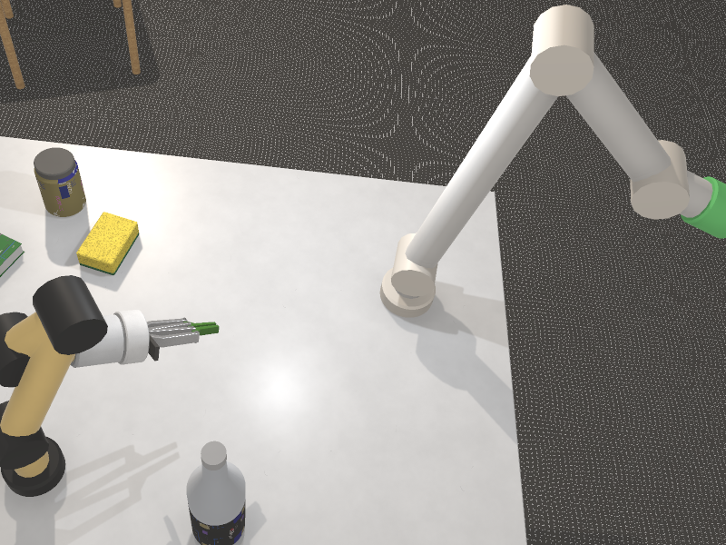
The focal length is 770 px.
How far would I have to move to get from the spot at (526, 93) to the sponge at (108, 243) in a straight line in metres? Roughly 0.79 metres.
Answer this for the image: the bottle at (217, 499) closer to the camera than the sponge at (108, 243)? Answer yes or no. Yes.
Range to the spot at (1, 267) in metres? Roughly 1.35 metres.
